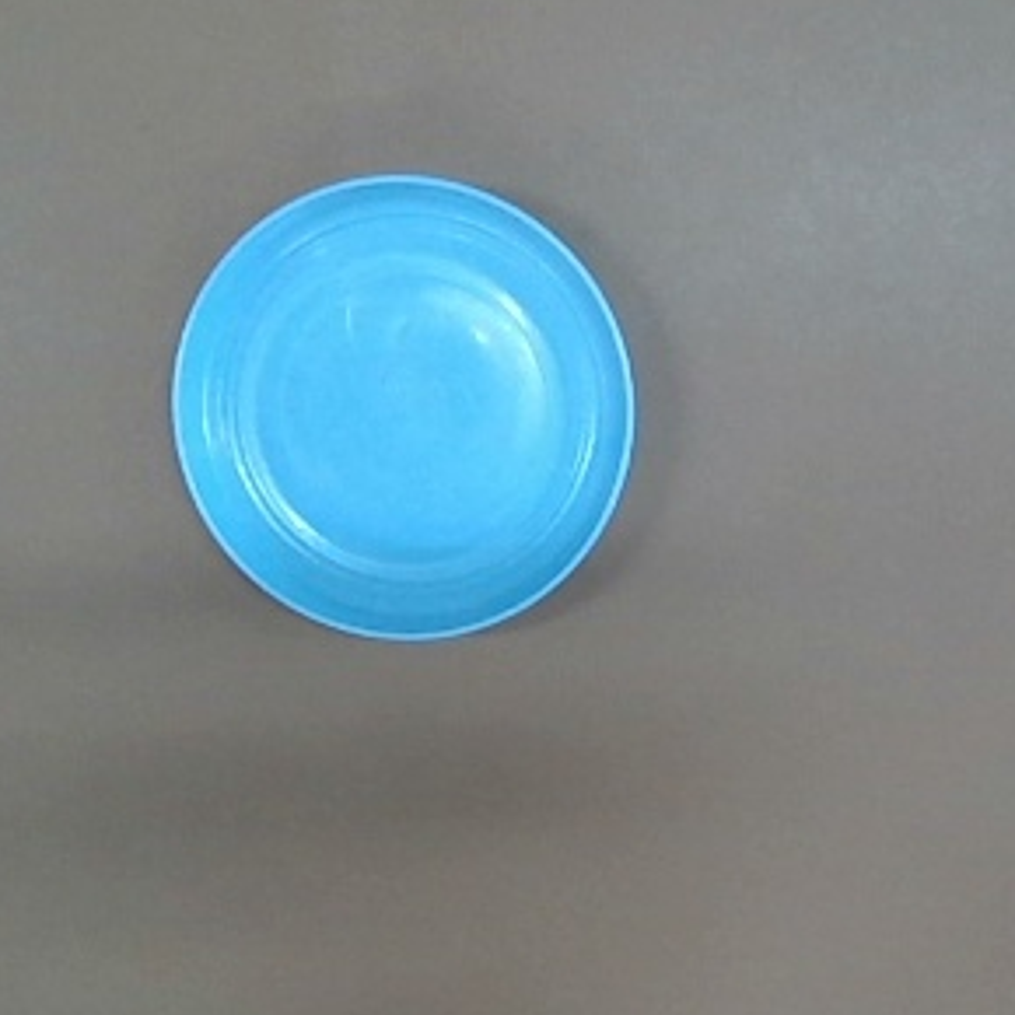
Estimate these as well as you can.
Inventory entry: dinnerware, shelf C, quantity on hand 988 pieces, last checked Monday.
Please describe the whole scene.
A round, shiny blue plate or shallow dish sits on a plain grey-brown surface. Soft shadows fall across the surface, and the rest of it is empty.
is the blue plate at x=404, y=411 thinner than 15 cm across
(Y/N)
N
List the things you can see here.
A blue plate, a plain grey-brown surface
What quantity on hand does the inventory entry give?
988 pieces
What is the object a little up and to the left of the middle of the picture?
A blue plate or shallow dish
